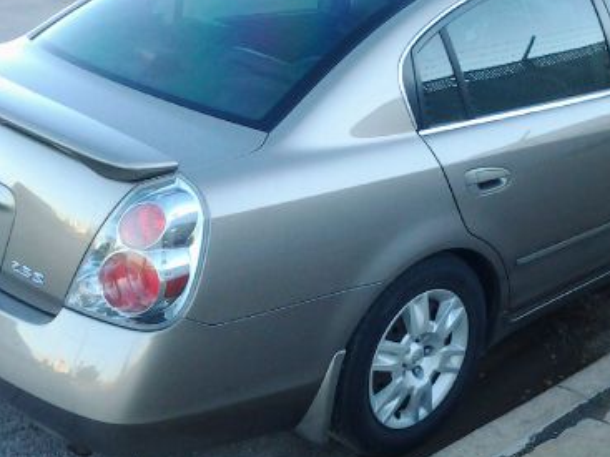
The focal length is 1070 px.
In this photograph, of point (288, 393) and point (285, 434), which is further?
point (285, 434)

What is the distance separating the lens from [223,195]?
9.18ft

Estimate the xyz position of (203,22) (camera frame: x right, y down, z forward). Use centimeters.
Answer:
(-34, -69, 362)

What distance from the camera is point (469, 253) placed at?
344 cm

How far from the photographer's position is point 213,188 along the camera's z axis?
9.17 ft

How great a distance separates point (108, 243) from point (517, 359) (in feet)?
6.63

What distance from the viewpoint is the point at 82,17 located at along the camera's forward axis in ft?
12.7

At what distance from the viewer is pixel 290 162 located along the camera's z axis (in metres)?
2.95

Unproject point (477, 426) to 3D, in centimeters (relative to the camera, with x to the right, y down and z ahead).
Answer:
(60, 69, 375)

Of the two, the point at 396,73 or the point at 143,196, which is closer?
the point at 143,196

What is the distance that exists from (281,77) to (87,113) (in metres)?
0.58

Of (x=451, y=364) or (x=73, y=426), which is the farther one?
(x=451, y=364)

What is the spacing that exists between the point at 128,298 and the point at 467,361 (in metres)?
1.32

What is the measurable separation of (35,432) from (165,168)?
126 cm

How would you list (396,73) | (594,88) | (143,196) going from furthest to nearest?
(594,88)
(396,73)
(143,196)

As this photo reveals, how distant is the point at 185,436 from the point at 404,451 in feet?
2.86

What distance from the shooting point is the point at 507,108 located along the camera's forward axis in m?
3.55

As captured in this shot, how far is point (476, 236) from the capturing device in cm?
339

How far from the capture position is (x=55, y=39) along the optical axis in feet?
12.4

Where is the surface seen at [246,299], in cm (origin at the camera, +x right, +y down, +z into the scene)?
(-15, 19, 286)

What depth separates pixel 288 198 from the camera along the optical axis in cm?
290

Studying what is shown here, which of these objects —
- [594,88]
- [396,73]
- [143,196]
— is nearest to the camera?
[143,196]

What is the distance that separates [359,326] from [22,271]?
37.6 inches
